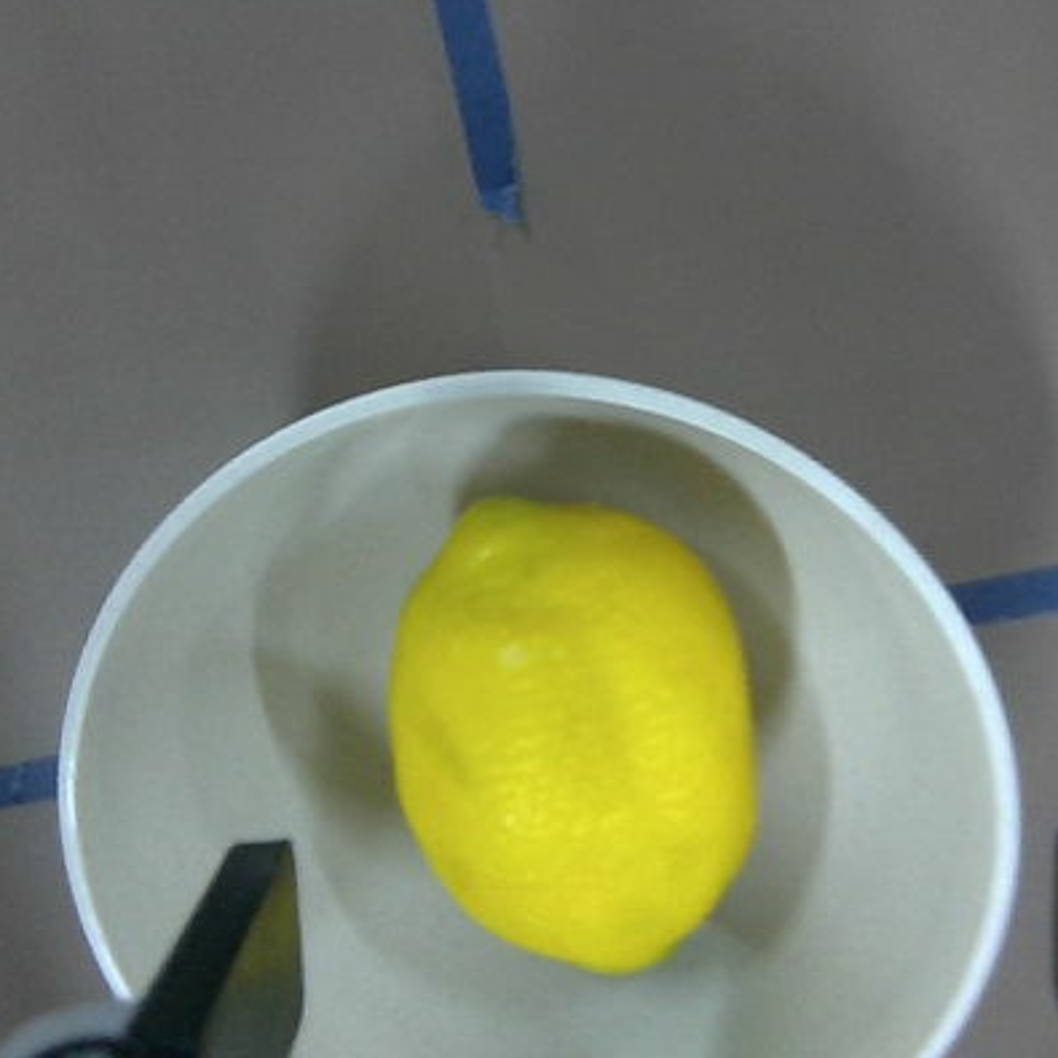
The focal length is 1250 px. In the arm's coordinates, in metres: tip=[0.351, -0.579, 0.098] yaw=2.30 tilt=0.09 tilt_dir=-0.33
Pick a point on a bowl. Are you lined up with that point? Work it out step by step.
Bowl: at (229, 695)
Where the gripper would land: (669, 730)
Error right in the image ~ -0.082 m
Error up in the image ~ -0.005 m (measured parallel to the ground, though from here the point appears above the landing spot)
Image right, in the arm's axes = (cos(yaw), sin(yaw)) = (cos(2.30), sin(2.30)) = (-0.666, 0.746)
Image up, in the arm's axes = (-sin(yaw), cos(yaw)) = (-0.746, -0.666)
Move = error right * image right + error up * image up = -0.082 * (-0.666, 0.746) + (-0.005) * (-0.746, -0.666) = (0.058, -0.058) m
New position = tip + move = (0.351, -0.579) + (0.058, -0.058) = (0.409, -0.637) m
Length of the move = sqrt(0.058**2 + (-0.058)**2) = 0.082 m
Lined up (within 0.02 m)? 0.082 >= 0.02, so no
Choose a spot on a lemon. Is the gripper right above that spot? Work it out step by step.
Lemon: at (574, 737)
Where the gripper would land: (669, 730)
Error right in the image ~ -0.015 m
Error up in the image ~ 0.000 m
Image right, in the arm's axes = (cos(yaw), sin(yaw)) = (cos(2.30), sin(2.30)) = (-0.666, 0.746)
Image up, in the arm's axes = (-sin(yaw), cos(yaw)) = (-0.746, -0.666)
Move = error right * image right + error up * image up = -0.015 * (-0.666, 0.746) + 0.000 * (-0.746, -0.666) = (0.010, -0.011) m
New position = tip + move = (0.351, -0.579) + (0.010, -0.011) = (0.361, -0.590) m
Length of the move = sqrt(0.010**2 + (-0.011)**2) = 0.015 m
Lined up (within 0.02 m)? 0.015 < 0.02, so yes
